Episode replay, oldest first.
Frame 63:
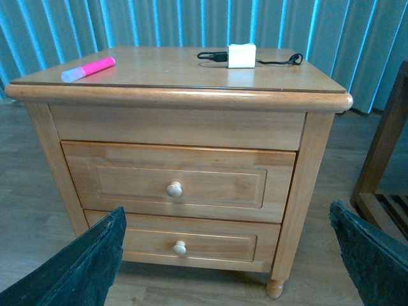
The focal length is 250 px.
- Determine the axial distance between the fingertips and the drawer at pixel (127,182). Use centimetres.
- 28.1 centimeters
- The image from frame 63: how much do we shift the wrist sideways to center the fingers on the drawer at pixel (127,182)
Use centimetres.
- left: 14.2 centimeters
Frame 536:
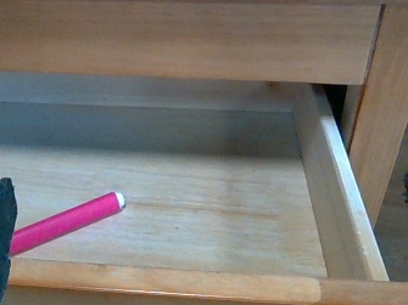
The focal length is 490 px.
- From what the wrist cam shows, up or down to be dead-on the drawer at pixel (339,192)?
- down
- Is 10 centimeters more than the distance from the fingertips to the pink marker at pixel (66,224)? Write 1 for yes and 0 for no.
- 0
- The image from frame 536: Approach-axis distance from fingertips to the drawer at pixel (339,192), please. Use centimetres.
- 16.2 centimeters
